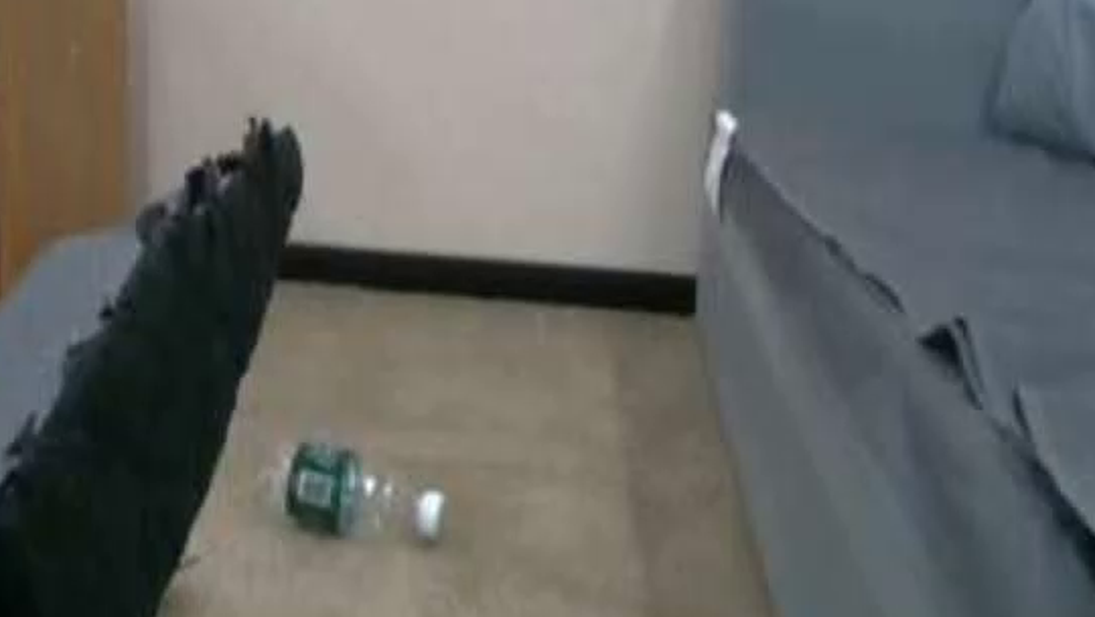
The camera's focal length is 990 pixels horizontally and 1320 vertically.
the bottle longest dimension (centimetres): 16.0
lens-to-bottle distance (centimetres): 96.1
